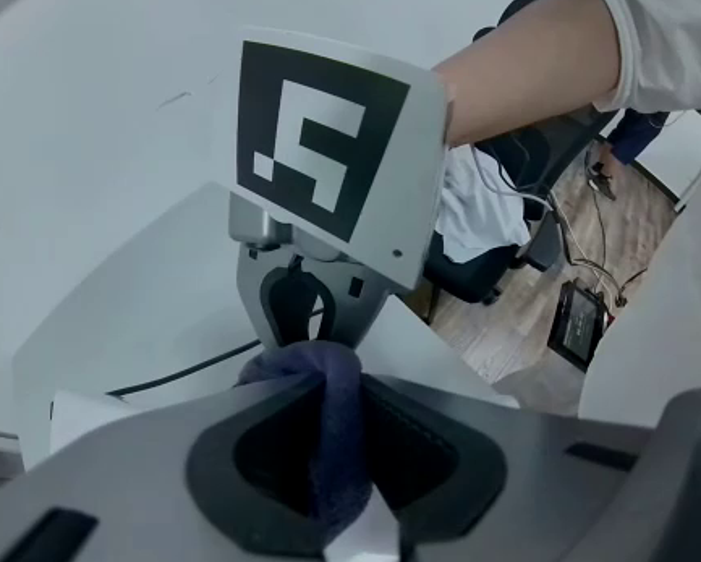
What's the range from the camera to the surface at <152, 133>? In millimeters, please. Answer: 377
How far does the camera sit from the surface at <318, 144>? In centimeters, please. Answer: 6.2
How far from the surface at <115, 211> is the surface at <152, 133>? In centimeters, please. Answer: 21.3
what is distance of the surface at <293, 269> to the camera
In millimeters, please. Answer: 136
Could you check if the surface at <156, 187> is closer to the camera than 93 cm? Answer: Yes
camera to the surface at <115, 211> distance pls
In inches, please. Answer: 16.9
